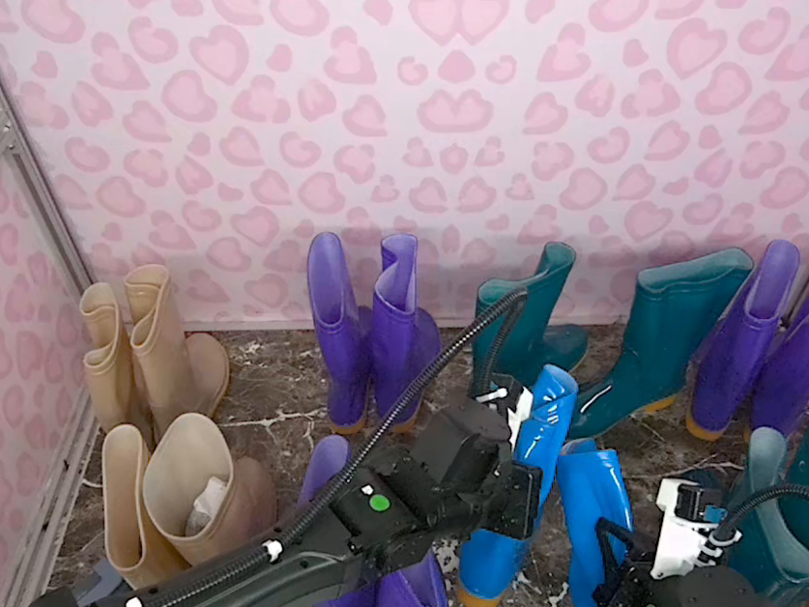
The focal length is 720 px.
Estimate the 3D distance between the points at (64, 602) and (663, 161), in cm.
94.4
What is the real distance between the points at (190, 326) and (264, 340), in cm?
14.2
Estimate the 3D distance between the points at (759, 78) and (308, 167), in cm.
62.2
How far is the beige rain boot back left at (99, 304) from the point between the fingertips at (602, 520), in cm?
65.4
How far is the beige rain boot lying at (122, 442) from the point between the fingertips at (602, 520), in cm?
51.9
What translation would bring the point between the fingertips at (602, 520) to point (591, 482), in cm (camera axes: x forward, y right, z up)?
-1.3, -1.5, 4.1
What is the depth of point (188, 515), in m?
0.805
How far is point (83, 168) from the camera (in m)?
1.040
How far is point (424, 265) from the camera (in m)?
1.153
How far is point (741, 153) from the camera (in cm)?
103.6
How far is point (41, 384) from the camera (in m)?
1.092
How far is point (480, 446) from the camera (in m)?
0.572
